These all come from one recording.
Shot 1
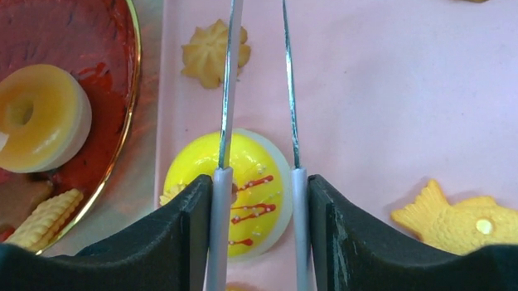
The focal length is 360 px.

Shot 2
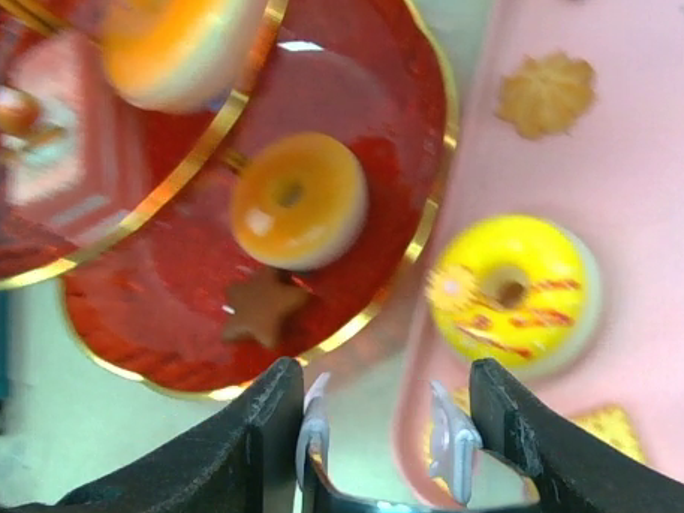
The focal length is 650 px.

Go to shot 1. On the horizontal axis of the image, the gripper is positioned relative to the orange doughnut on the right.
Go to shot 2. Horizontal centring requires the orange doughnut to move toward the right.
